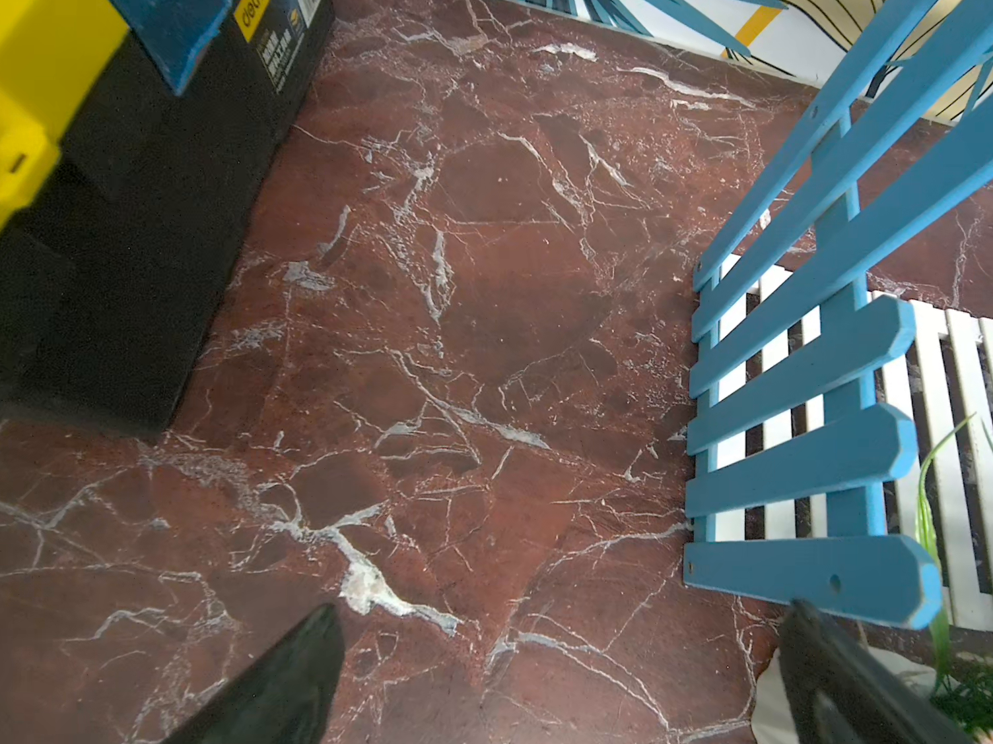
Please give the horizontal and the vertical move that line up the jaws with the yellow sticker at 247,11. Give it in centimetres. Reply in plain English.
Needs 17.8 cm to the left and 14.4 cm up to point at the yellow sticker at 247,11.

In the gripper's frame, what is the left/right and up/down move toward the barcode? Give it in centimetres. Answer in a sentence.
Jog 17.6 cm to the left and 15.9 cm up.

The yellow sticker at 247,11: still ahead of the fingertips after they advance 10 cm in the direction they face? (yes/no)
Yes.

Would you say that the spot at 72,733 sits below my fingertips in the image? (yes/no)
Yes.

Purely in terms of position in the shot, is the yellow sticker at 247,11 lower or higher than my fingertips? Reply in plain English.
The yellow sticker at 247,11 is higher in the shot.

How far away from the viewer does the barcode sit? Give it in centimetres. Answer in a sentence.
The camera is 30.5 cm from the barcode.

